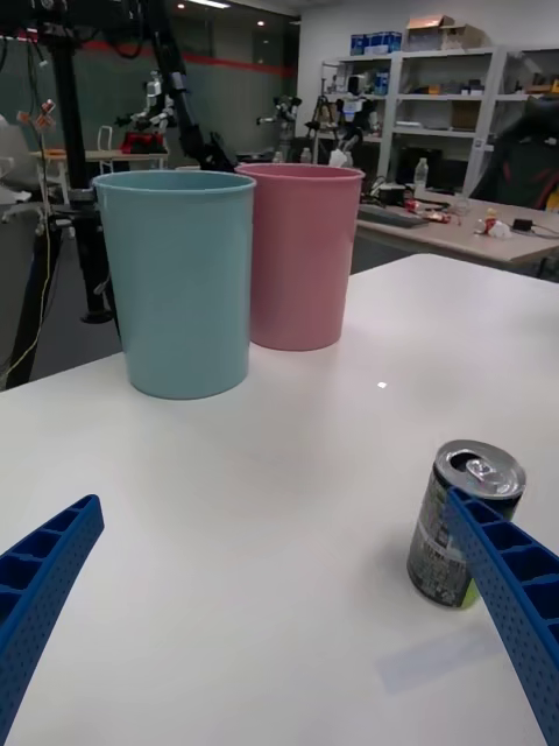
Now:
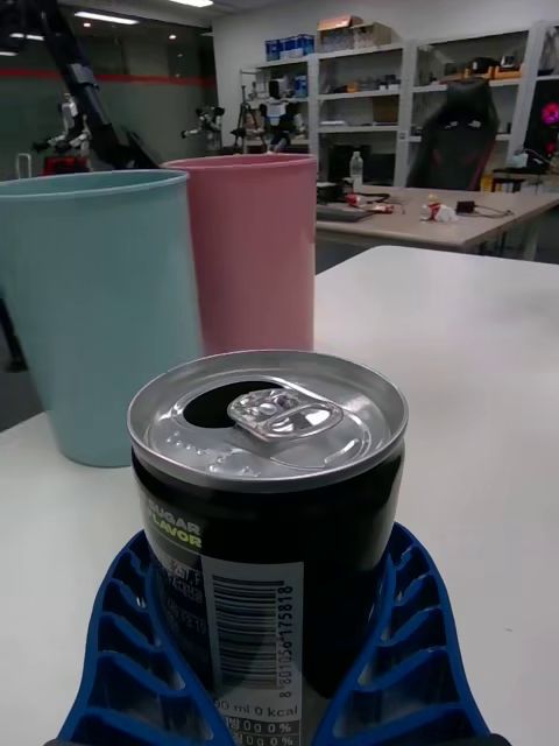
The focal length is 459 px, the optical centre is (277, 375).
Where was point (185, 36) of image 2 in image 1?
[273, 23]
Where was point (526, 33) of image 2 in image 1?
out of view
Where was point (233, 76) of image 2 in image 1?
[315, 68]
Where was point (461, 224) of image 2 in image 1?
[514, 241]
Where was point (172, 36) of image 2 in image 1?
[261, 23]
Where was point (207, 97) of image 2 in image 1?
[287, 86]
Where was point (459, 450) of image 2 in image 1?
[441, 427]
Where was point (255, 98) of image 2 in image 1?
[333, 92]
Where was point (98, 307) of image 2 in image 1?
[177, 275]
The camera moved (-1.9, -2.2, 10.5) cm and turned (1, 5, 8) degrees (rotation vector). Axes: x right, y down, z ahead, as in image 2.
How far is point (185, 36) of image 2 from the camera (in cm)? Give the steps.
Same point in image 1: (273, 23)
Lens distortion: small
With the camera's turn undone = (273, 23) rotated by (-1, -5, -8) degrees = (185, 39)
Disparity in y = 39 - 36 = 3 px, too small to triangulate
Estimated depth ≈ 719.5 cm
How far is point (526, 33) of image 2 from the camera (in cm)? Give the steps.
Same point in image 1: out of view, so can't triangulate
Estimated depth ≈ 537.8 cm
